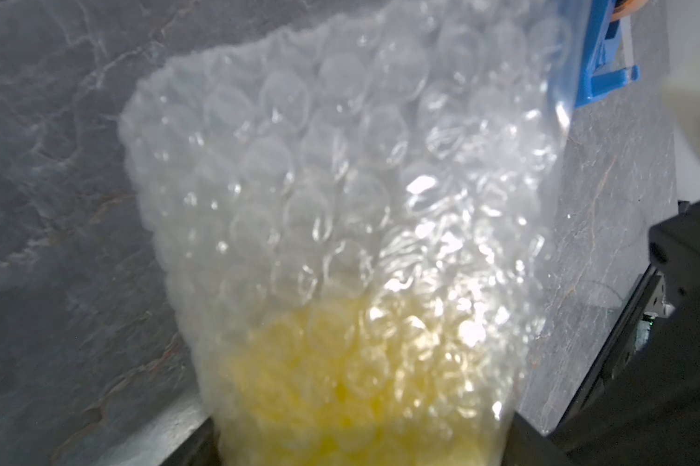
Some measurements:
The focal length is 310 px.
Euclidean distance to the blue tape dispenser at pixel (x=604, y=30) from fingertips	10.9 inches.
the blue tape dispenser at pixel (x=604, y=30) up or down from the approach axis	Up.
